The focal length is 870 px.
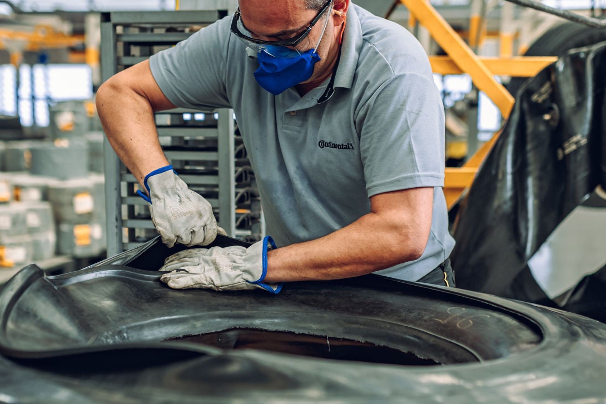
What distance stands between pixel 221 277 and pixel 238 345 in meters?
0.13

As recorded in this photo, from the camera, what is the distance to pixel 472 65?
2.93 meters

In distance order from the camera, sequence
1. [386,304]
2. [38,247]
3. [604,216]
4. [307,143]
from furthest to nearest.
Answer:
[604,216], [38,247], [307,143], [386,304]

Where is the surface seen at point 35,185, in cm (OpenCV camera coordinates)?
(-198, -12, 643)

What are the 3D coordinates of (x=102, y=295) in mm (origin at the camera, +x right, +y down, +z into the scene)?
(-332, 156, 1425)

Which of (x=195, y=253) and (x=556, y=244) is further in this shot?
(x=556, y=244)

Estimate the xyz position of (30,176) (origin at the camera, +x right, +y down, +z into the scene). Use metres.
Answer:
(-2.16, -0.20, 6.87)

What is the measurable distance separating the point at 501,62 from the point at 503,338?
1915 millimetres

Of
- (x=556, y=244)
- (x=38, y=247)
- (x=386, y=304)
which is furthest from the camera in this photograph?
(x=556, y=244)

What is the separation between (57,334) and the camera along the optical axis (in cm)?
120

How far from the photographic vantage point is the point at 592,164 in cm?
260

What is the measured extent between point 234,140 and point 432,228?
120 cm

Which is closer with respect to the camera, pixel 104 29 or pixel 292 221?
pixel 292 221

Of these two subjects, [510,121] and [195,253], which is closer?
[195,253]

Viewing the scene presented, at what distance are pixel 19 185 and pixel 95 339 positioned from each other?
5.45 meters

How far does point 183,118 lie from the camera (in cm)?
297

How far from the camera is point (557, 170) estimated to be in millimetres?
2644

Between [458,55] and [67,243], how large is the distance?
13.9 ft

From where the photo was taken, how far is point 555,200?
8.62ft

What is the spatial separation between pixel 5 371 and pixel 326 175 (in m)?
0.98

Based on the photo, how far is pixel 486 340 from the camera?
1244mm

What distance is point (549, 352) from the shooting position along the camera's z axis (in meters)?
1.08

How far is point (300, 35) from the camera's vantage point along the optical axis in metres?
1.60
